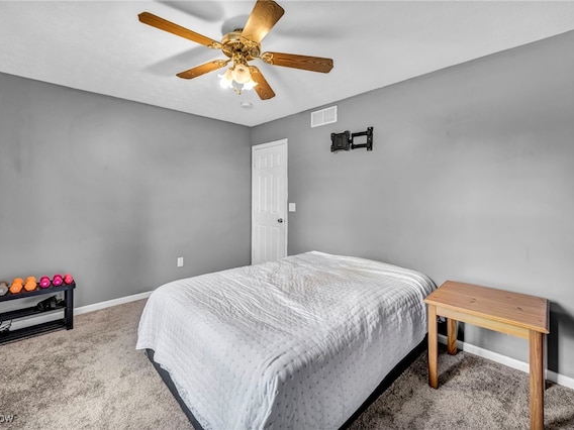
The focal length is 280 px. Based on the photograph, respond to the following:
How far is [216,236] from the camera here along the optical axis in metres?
4.01

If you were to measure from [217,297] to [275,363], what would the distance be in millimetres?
813

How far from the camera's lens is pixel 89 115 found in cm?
289

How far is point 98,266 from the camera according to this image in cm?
302

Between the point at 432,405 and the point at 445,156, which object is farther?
the point at 445,156

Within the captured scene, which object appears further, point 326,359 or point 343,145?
point 343,145

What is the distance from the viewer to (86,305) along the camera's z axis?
294cm

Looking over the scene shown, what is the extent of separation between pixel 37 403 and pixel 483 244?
3.29m

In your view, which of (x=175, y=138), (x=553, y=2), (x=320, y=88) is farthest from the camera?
(x=175, y=138)

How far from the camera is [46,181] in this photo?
8.77 ft

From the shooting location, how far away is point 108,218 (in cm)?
307

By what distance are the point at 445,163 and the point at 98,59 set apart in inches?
119

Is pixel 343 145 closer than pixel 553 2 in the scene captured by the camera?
No

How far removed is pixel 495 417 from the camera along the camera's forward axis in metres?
1.66

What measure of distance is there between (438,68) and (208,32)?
192cm

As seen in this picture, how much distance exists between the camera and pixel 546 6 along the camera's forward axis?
1666mm

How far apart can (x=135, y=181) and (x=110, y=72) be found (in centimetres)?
121

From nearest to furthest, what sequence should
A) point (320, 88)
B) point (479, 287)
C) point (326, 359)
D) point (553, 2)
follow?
point (326, 359) → point (553, 2) → point (479, 287) → point (320, 88)

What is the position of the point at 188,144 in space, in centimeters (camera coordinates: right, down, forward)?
(-131, -93, 367)

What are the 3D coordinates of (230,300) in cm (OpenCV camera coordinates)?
(-37, 56, 182)

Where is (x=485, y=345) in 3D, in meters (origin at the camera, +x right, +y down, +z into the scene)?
(1.60, 1.06, 2.29)

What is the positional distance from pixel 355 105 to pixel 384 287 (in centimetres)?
198

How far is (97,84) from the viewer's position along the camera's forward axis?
2.69 meters
